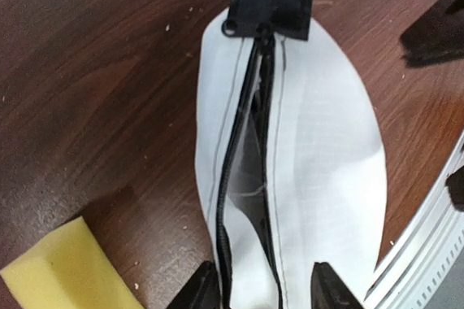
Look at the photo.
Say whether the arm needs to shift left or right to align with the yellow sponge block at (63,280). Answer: left
